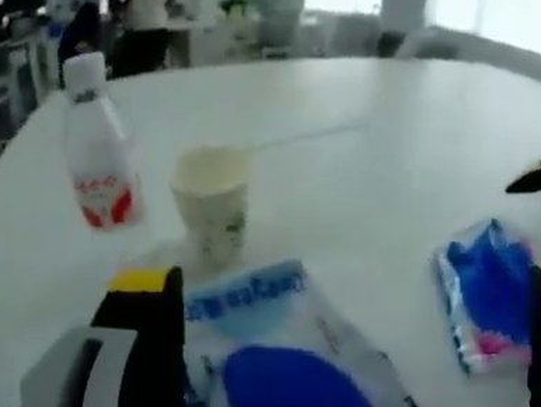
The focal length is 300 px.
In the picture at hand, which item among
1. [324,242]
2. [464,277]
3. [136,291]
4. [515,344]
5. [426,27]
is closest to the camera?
[136,291]

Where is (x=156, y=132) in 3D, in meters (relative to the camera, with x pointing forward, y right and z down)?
(0.474, -0.200, -0.108)

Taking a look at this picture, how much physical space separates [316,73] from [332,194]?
621 mm

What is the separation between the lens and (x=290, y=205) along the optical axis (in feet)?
1.052

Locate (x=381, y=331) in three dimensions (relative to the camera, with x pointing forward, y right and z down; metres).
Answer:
(0.193, 0.073, 0.097)

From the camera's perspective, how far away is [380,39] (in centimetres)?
221.0

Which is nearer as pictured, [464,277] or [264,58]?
[464,277]

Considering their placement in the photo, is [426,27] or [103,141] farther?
[426,27]

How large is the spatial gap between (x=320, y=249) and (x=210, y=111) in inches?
15.26

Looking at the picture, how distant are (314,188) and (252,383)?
23.6 cm

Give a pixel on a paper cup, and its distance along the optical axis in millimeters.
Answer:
(213, 215), 220 millimeters

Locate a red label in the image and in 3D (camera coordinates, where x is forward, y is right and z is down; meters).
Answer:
(108, 207), at (0.189, -0.116, 0.008)

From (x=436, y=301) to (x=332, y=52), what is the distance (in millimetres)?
2450

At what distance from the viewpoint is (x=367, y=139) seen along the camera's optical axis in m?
0.448

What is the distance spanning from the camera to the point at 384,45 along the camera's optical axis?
85.23 inches

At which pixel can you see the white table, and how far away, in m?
(384, 131), 0.478 m

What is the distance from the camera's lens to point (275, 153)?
1.360ft

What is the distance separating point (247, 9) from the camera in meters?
2.702

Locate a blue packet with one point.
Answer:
(489, 292)

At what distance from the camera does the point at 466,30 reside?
70.53 inches

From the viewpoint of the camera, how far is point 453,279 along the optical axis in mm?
209
